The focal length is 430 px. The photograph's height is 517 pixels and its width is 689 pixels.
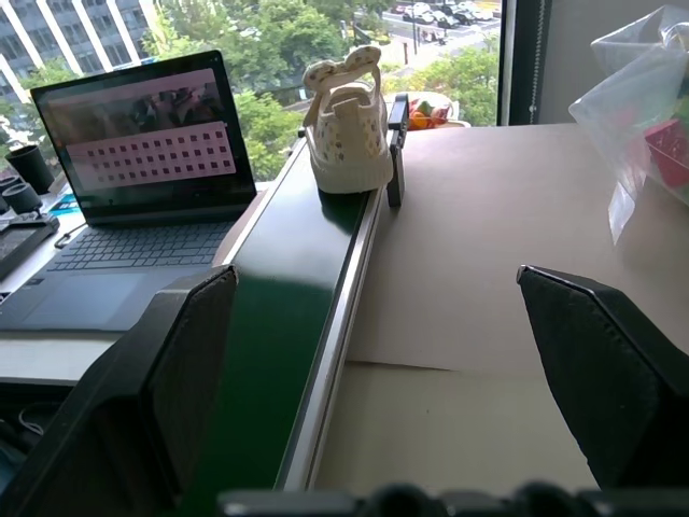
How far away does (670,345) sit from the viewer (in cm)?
6.7

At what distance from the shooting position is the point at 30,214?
2.747 ft

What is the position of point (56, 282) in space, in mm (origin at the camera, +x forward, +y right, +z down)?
(580, -398, 31)

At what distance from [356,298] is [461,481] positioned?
0.123 m

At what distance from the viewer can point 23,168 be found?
91.9 centimetres

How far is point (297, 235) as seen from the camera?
32.8cm

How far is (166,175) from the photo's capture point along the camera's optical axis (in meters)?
0.636

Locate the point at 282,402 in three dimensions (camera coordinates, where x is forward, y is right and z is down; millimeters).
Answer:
(200, -29, 67)

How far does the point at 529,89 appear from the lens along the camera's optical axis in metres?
0.720

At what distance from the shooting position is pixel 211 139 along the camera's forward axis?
595 mm

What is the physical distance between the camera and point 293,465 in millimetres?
174

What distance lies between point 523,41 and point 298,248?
23.58 inches

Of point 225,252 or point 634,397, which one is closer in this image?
point 634,397

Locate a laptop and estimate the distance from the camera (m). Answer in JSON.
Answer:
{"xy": [151, 140], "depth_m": 0.614}

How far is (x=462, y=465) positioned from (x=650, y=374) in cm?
17.6

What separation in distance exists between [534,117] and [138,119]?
65.1 centimetres

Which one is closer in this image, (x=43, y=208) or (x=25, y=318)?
(x=25, y=318)

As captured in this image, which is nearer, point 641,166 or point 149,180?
point 641,166
